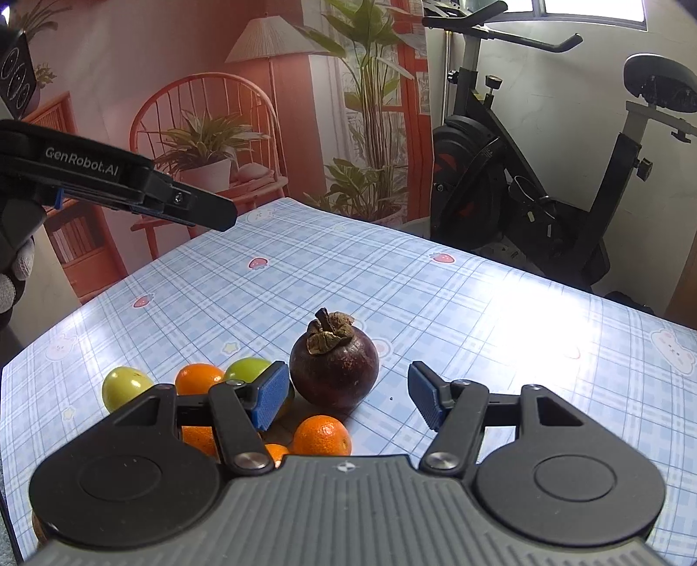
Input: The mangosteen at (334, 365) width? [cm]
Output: 5.8 cm.
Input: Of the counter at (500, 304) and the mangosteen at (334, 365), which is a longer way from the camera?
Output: The counter.
